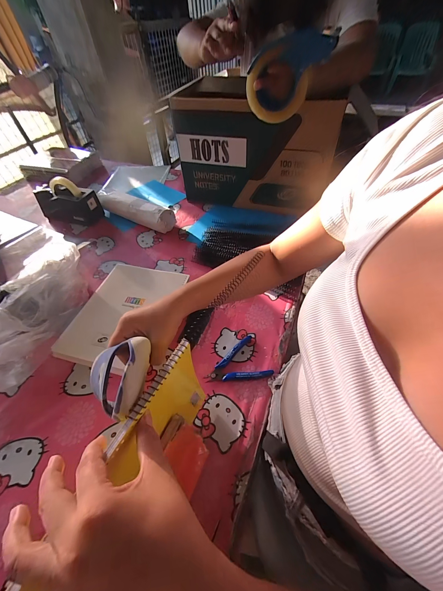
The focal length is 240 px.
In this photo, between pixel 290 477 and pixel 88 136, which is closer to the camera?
pixel 290 477

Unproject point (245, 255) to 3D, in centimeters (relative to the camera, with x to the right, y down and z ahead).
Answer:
(3.9, -6.4, 39.7)

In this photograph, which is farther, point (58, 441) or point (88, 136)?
point (88, 136)

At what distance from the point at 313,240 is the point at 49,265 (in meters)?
0.570

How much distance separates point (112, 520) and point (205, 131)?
31.06 inches

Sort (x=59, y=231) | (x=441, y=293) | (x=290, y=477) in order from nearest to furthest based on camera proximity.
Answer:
1. (x=441, y=293)
2. (x=290, y=477)
3. (x=59, y=231)

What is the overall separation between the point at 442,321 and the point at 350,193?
0.144 metres

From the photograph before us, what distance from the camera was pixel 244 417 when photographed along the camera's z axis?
1.345 ft

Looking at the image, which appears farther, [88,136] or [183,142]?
[88,136]

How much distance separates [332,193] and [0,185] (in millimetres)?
2100

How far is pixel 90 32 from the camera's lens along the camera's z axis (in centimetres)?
153.4

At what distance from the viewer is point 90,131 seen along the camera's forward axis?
7.234 feet

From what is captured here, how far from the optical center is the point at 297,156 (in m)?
0.643

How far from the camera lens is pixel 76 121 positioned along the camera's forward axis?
2.079 metres

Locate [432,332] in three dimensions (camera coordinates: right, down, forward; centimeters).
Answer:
(13.6, 2.4, 15.7)

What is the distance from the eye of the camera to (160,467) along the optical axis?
0.638ft

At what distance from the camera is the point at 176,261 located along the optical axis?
672 millimetres

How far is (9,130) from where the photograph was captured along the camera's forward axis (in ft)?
4.944

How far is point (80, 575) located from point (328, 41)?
2.276ft

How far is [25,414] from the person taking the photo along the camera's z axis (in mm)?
435

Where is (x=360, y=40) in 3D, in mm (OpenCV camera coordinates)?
(328, -599, 574)

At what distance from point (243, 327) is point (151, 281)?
25.1cm

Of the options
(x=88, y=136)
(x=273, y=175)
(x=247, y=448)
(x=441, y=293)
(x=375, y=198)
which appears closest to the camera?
(x=441, y=293)
